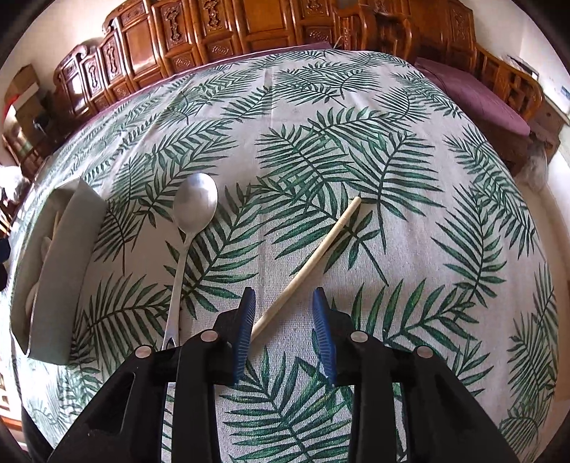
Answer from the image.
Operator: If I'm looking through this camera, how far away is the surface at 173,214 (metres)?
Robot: It's about 0.18 m away.
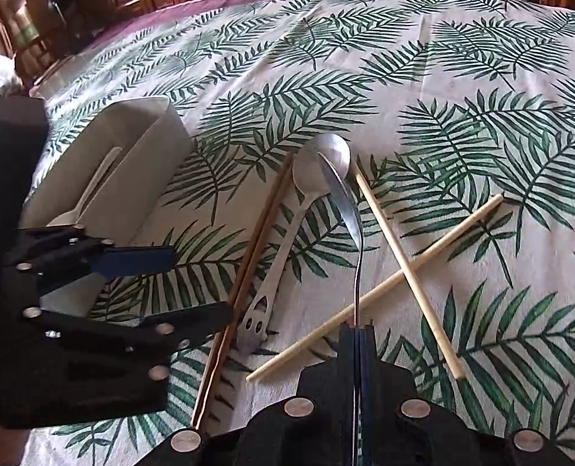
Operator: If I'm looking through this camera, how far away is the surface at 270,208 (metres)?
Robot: It's about 0.26 m away.
